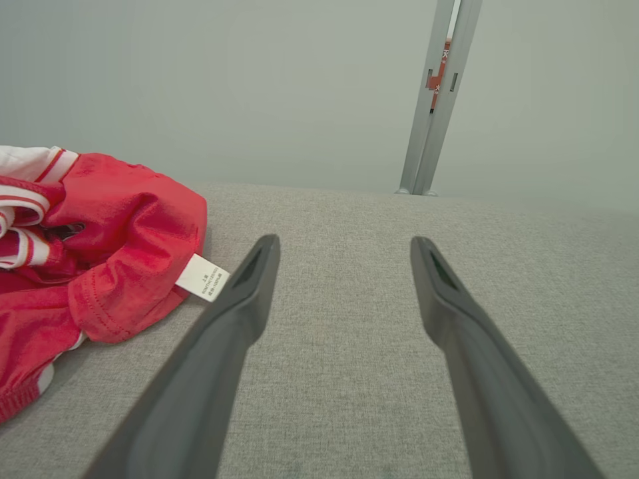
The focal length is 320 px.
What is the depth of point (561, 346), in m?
0.24
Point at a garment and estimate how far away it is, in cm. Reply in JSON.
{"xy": [58, 233], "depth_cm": 23.7}
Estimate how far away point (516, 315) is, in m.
0.26
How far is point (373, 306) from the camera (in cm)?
25.8
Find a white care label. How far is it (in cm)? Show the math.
Position in the image: (203, 278)
Edge pixels: (194, 293), (211, 263)
Size in the image = sqrt((211 - 194)^2 + (293 - 263)^2) = 34 px
Physical size ≈ 2.5 cm
Depth = focal length * physical size / size in the image = 320 * 2.5 / 34 = 23.5 cm
